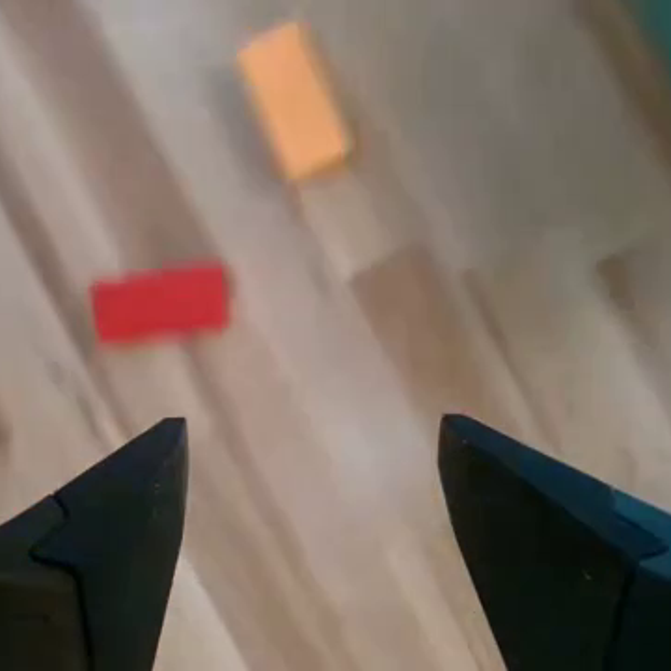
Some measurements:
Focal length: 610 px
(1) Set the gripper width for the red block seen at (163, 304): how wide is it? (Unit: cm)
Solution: 3.2
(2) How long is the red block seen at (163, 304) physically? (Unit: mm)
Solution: 68
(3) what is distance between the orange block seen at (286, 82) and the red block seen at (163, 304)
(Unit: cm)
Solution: 11.3
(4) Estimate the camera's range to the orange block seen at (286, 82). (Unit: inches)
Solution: 10.0
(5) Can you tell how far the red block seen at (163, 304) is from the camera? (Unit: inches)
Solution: 11.3
